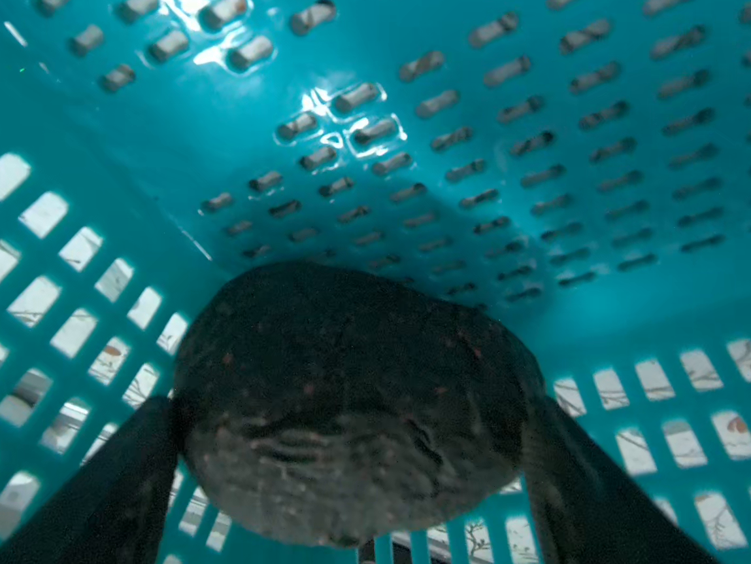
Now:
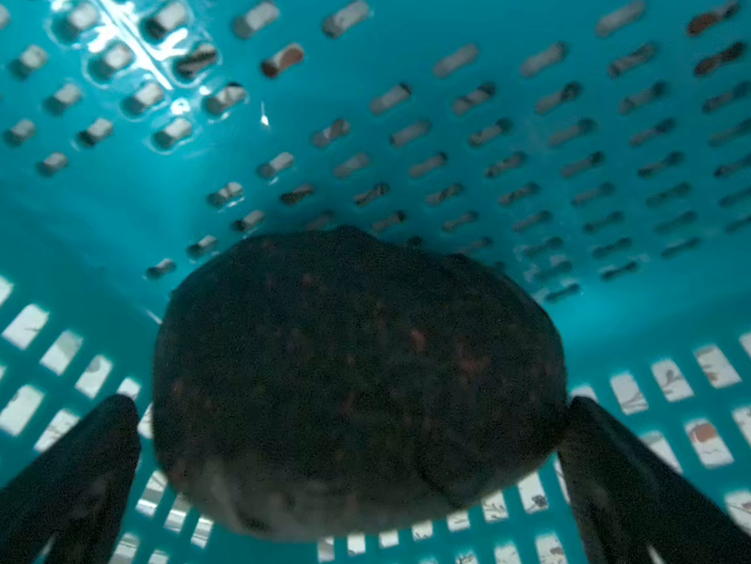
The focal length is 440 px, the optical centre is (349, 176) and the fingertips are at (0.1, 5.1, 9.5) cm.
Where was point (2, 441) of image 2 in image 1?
[58, 362]
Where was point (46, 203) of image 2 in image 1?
[107, 121]
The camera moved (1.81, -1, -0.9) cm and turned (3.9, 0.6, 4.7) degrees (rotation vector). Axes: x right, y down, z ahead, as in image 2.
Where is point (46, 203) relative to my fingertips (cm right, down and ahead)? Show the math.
Match in image 1: (107, 121)
Lens distortion: small
Without the rotation = (107, 121) rotated by (-3.9, -0.6, -4.7) degrees = (100, 171)
Parallax in x = 100 − 46 = 54 px
Pixels from centre = 100 − 349 = -249 px
Depth = (focal length × move right − pixels from centre × move ahead) / parallax = (440 × 1.81 − (-249) × (-0.9)) / 54 = (796.4 − 224.1) / 54 = 572.3 / 54 = 10.6 cm
Right of the camera = (x − centre x) × depth / focal length = (46 − 349) × 10.6 / 440 = -7.3 cm
Down from the camera = (y − centre y) × depth / focal length = (203 − 176) × 10.6 / 440 = 0.7 cm
Offset = (right, down, depth) − fingertips = (-7.3, 0.7, 10.6) − (0.1, 5.1, 9.5) = (-7.4, -4.4, 1.1) cm
Between the fingers? no
